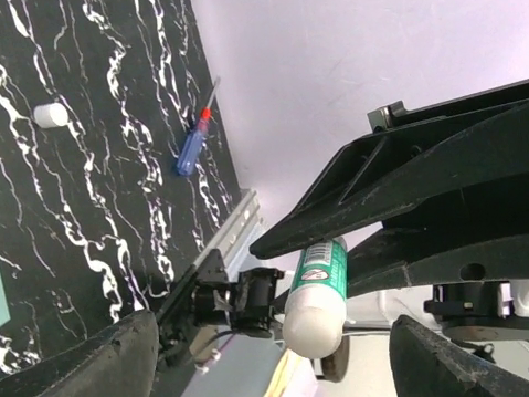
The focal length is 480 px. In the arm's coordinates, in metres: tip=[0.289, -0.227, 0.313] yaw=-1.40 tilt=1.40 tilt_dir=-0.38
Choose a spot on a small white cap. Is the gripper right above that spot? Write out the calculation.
Small white cap: pixel (51, 115)
Where the gripper would land: (270, 312)
Gap right in the picture ≈ 0.179 m (as if seen from straight overhead; perspective puts the point's pixel left of the landing spot)
Gap up in the picture ≈ 0.176 m
Picture right, in the arm's axes = (cos(yaw), sin(yaw)) = (cos(-1.40), sin(-1.40)) = (0.170, -0.985)
Picture up, in the arm's axes = (-sin(yaw), cos(yaw)) = (0.985, 0.170)
Move = gap right × picture right + gap up × picture up = 0.179 × (0.170, -0.985) + 0.176 × (0.985, 0.170) = (0.204, -0.146) m
New position = tip + move = (0.289, -0.227) + (0.204, -0.146) = (0.493, -0.373) m
Distance to move = √(0.204² + (-0.146)²) = 0.251 m
Lined up (within 0.02 m)? 0.251 ≥ 0.02, so no
